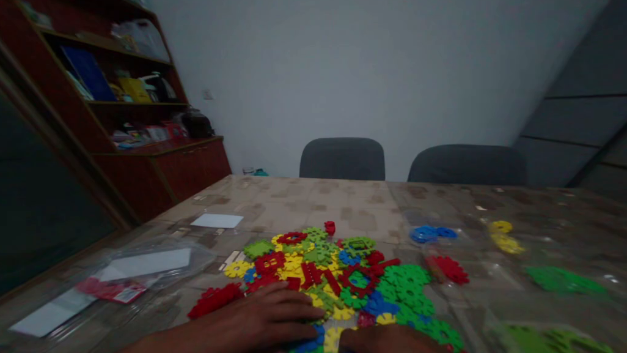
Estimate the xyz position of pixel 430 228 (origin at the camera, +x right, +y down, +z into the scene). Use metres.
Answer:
(0.270, 0.161, 0.429)

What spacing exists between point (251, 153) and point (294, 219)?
4.680 ft

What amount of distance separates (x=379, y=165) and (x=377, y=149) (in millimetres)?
102

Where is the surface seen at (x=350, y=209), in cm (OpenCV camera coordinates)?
(10.6, 12.4, 53.2)

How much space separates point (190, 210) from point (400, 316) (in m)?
0.556

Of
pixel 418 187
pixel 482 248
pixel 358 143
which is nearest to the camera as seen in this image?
pixel 482 248

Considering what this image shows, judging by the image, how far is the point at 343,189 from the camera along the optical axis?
0.669 meters

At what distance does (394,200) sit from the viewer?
587 mm

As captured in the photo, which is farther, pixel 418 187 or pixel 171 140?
pixel 171 140

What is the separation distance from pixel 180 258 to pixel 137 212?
150.2cm

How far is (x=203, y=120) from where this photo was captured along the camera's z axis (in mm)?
1659

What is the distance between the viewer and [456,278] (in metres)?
0.290

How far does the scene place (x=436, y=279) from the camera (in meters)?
0.293

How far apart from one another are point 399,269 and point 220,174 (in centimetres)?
186.8

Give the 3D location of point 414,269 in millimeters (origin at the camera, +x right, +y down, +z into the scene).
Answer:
(174, 211, 311)

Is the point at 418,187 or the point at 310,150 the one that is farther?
the point at 310,150

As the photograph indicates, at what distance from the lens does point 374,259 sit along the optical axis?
0.328m

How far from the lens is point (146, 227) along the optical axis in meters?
0.464

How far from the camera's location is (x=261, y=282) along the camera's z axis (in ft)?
0.944

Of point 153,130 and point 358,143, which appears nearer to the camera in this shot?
point 358,143

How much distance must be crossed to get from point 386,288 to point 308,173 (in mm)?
728

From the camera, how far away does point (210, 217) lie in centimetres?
49.5

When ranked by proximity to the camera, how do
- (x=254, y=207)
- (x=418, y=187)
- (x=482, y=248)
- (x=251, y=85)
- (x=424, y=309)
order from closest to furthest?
(x=424, y=309)
(x=482, y=248)
(x=254, y=207)
(x=418, y=187)
(x=251, y=85)
